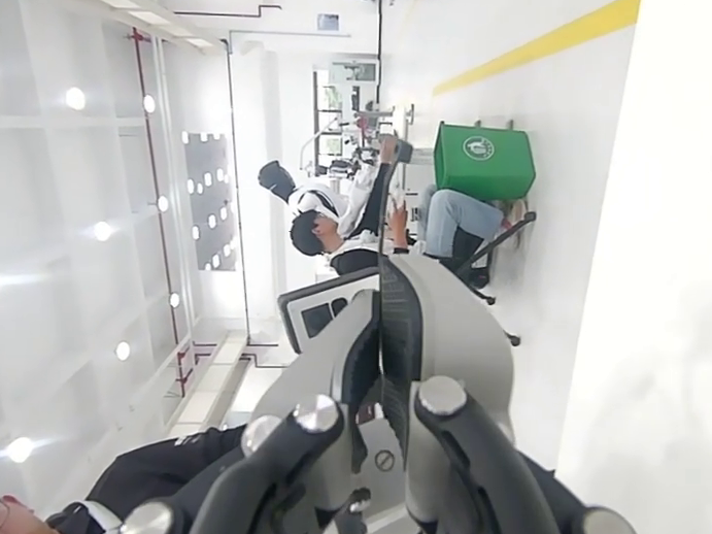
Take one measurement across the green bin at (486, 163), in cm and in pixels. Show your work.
Real size ≈ 37.7 cm
Opposite edges: (482, 200), (487, 128)
Size in pixels = √((487 − 482)² + (200 − 128)²) = 72 px
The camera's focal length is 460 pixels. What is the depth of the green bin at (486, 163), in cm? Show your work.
Distance from the camera = focal length × real size ÷ size in pixels = 460 × 37.7 ÷ 72 = 240.9 cm
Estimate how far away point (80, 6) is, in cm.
558.4
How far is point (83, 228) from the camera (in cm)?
556.7
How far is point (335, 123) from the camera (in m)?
7.370
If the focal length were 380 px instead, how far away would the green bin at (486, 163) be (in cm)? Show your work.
Distance from the camera = focal length × real size ÷ size in pixels = 380 × 37.7 ÷ 72 = 199.0 cm
